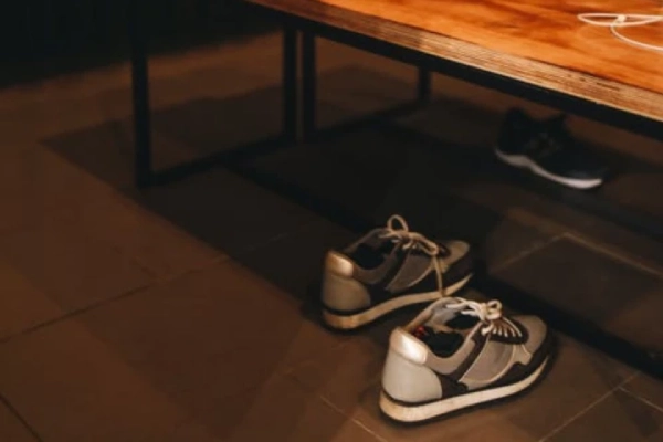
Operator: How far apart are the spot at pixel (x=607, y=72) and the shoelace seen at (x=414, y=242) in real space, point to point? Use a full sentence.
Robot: The distance from the spot at pixel (x=607, y=72) to the shoelace seen at (x=414, y=242) is 0.52 m.
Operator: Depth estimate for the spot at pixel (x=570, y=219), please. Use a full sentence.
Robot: The spot at pixel (x=570, y=219) is at a depth of 2.41 m.
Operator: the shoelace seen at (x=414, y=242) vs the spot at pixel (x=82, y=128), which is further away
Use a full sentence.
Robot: Of the shoelace seen at (x=414, y=242) and the spot at pixel (x=82, y=128), the one with the larger depth is the spot at pixel (x=82, y=128).
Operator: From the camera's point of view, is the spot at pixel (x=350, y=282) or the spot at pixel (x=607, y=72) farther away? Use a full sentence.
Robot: Between the spot at pixel (x=350, y=282) and the spot at pixel (x=607, y=72), the one that lies farther from the camera is the spot at pixel (x=350, y=282).
